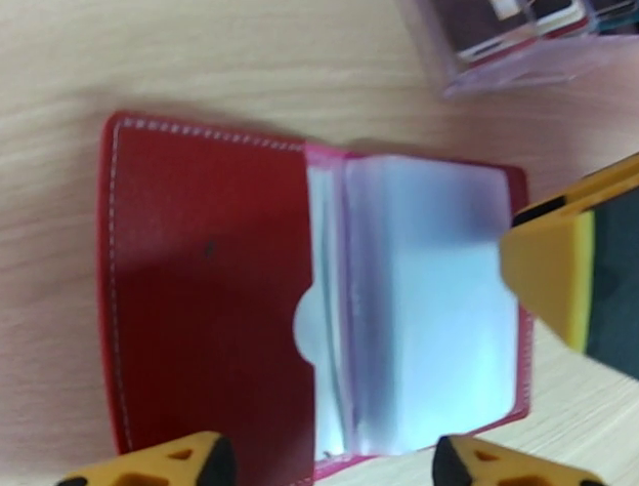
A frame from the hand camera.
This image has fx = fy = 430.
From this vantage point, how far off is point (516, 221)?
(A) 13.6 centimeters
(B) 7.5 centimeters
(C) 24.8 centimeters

A

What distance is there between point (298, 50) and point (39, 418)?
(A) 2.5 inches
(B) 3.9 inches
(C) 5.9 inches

C

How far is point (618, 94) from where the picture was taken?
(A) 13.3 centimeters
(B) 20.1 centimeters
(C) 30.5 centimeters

B

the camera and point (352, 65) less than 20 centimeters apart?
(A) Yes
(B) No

A

